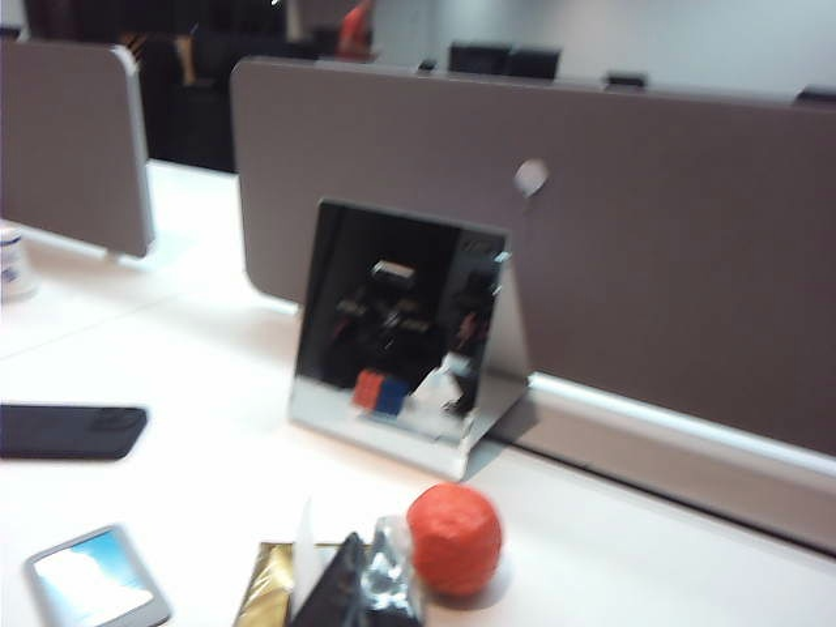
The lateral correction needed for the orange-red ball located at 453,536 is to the right.
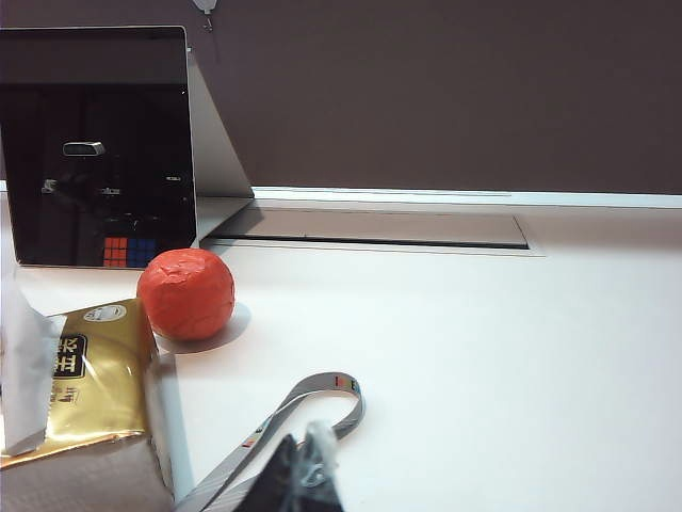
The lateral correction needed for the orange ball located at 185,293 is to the left.
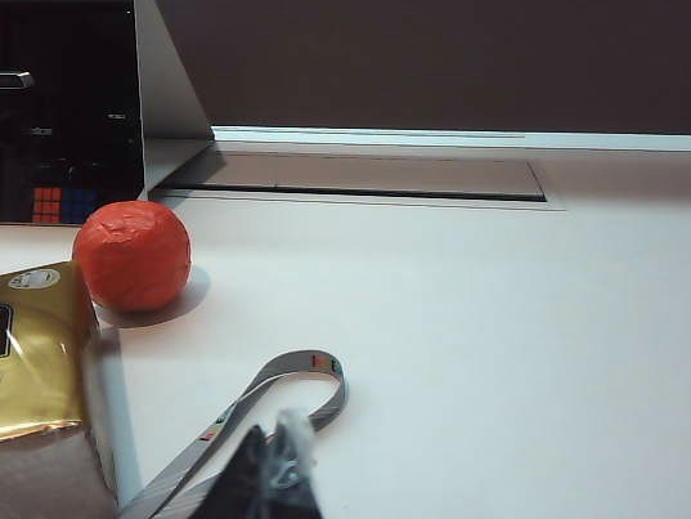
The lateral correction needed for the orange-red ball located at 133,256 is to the left.
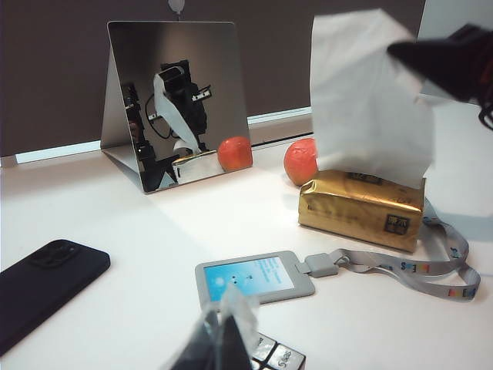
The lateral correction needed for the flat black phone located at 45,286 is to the left.
